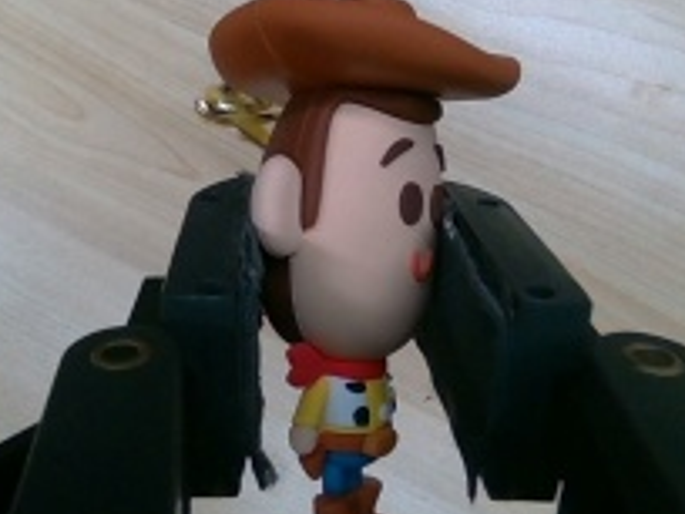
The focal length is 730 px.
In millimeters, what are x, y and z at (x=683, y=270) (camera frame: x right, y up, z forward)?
(132, -5, 295)

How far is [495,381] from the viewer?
7.9cm

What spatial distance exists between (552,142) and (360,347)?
0.710ft

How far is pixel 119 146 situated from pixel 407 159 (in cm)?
20.4

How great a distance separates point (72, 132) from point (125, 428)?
0.768 feet

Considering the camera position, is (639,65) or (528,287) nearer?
(528,287)

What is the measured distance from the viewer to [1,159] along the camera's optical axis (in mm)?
269

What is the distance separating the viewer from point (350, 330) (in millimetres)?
92

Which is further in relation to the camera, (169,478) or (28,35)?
(28,35)

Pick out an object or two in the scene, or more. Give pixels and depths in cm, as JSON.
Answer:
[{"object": "cowboy keychain", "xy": [354, 230], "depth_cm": 9.2}]

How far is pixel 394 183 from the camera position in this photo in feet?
0.307

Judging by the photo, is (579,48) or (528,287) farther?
(579,48)

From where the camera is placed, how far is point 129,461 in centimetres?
5.8

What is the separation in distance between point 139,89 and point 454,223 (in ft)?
0.681

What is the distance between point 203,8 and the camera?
0.272 metres

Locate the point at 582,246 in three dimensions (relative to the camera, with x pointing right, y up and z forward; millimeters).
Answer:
(92, 4, 291)

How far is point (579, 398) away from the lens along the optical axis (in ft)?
0.248

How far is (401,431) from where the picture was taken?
11.42 inches
